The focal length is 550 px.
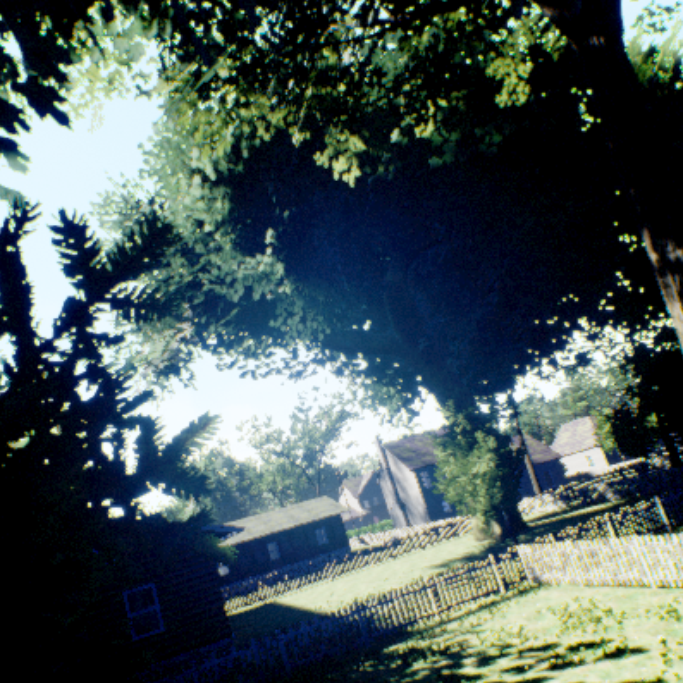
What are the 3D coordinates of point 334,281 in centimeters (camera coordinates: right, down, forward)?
(-45, -275, 2744)

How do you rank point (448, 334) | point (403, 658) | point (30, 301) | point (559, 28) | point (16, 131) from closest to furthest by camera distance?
point (30, 301)
point (16, 131)
point (559, 28)
point (403, 658)
point (448, 334)

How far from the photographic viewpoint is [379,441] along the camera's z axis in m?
69.9

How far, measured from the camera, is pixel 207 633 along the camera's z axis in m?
17.2

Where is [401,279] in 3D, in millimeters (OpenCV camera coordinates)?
(3208, -3215, 31537)

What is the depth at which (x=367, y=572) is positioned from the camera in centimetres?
3520

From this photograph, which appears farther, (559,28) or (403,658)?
(403,658)

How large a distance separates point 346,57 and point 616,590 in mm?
14157

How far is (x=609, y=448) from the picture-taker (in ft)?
221

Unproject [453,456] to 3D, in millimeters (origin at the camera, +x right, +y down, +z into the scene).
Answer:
(8134, 8734, 40539)

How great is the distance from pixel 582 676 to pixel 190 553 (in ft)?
42.6

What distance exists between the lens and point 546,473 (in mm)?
72799

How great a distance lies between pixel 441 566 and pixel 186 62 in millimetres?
26638

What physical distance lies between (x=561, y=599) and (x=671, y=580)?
2927mm

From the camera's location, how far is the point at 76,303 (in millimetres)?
2112

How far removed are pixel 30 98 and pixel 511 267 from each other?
31.8 metres

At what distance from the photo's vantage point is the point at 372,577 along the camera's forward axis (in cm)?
3168

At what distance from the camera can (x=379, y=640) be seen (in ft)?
51.9

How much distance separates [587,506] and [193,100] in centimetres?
3567

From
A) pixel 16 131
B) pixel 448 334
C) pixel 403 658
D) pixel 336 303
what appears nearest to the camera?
pixel 16 131

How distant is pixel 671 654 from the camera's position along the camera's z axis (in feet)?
30.5

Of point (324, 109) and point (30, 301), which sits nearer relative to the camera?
point (30, 301)

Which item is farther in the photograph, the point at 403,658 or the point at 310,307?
the point at 310,307
